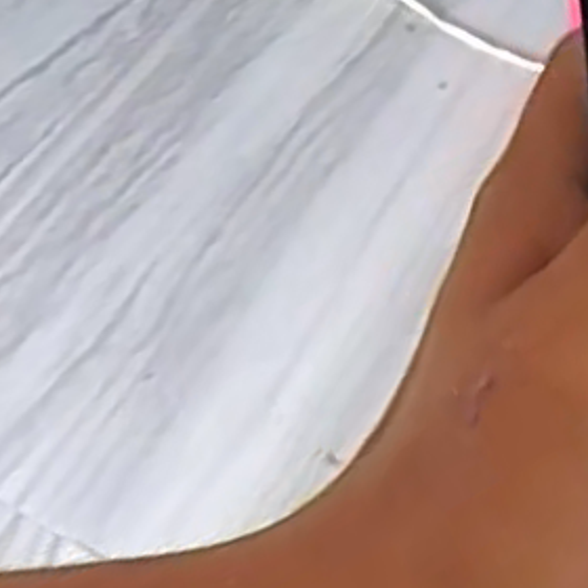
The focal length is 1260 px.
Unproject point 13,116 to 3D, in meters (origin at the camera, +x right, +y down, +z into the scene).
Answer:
(-0.238, -0.153, 1.109)

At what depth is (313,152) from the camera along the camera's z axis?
3.336 feet

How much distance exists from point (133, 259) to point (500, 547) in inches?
32.09

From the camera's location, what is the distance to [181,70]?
110.5 centimetres

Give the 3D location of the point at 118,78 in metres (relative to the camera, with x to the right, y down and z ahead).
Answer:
(-0.154, -0.190, 1.124)

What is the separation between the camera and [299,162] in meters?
1.01

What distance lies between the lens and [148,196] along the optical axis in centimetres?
103.0

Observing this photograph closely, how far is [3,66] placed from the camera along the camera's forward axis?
3.774 ft

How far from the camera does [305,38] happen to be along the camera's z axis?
1111 millimetres

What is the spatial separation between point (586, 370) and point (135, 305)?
804 millimetres

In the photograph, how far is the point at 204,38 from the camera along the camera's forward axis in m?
1.13

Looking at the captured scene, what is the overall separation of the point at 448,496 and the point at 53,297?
815 millimetres

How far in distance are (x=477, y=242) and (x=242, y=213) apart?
2.559 feet

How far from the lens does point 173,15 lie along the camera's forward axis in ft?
3.85

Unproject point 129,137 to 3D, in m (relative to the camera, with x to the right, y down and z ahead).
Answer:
(-0.137, -0.131, 1.072)

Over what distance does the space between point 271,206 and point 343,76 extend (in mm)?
142

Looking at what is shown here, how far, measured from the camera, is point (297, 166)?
1.01 metres
